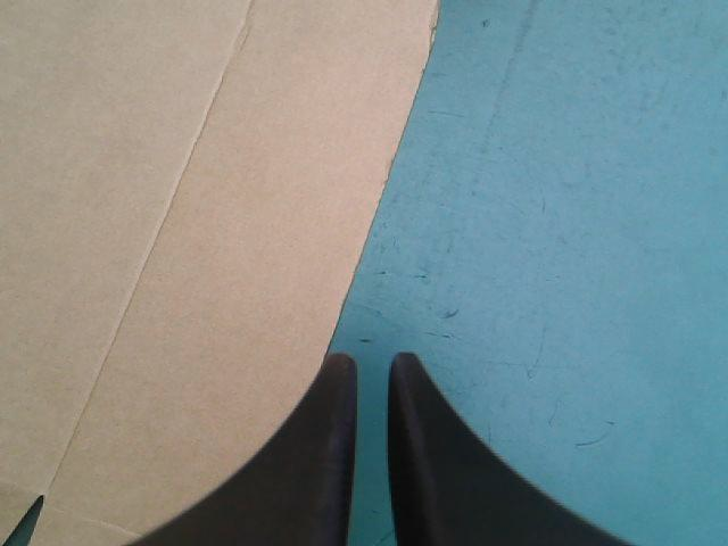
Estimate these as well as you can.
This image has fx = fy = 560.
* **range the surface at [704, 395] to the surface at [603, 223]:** 9.3 centimeters
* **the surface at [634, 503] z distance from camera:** 26.0 centimeters
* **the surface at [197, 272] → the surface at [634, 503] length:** 23.1 centimeters
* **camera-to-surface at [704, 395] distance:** 26.9 centimeters
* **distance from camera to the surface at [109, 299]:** 27.1 centimeters
